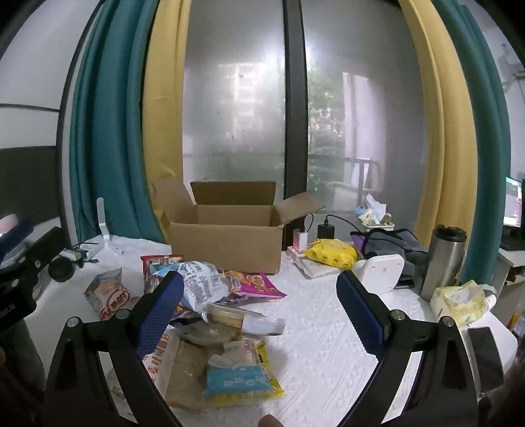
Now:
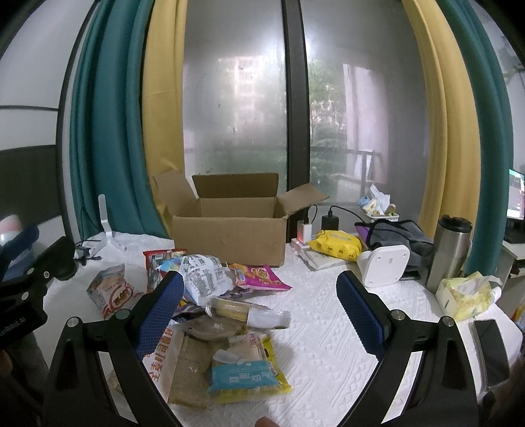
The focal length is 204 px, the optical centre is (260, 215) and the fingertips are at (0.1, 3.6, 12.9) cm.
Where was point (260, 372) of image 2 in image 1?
[253, 377]
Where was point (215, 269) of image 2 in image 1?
[211, 276]
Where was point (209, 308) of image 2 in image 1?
[205, 314]
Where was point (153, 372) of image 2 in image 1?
[150, 375]
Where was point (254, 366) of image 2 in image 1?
[248, 371]
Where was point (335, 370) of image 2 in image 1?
[328, 376]
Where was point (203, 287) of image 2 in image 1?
[200, 293]
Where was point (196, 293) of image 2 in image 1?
[193, 299]
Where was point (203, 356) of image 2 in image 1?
[199, 361]
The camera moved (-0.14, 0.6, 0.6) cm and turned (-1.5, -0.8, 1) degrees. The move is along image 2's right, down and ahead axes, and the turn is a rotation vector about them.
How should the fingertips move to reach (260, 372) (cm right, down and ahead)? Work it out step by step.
Same point in image 1: (253, 377)
Lens distortion: too large to triangulate
Depth ≈ 16.8 cm
Right of the camera ≈ 0.0 cm
Down from the camera ≈ 16.7 cm
From the fingertips = (right, down, depth) - fingertips = (0.0, 16.7, 16.8) - (0.1, 3.6, 12.9) = (-0.1, 13.1, 3.9) cm
Between the fingers? no
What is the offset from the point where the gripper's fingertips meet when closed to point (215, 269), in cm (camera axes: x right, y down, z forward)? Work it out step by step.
Same point in image 1: (211, 276)
Lens distortion: small
With the camera's turn undone = (211, 276) rotated by (1.5, 0.8, -1) degrees = (215, 271)
Shift in y = 271 - 269 = 2 px, too small to triangulate
Depth ≈ 31.4 cm
Right of the camera ≈ -7.2 cm
Down from the camera ≈ 8.8 cm
From the fingertips = (right, down, depth) - fingertips = (-7.2, 8.8, 31.4) - (0.1, 3.6, 12.9) = (-7.3, 5.2, 18.5) cm
Between the fingers? no
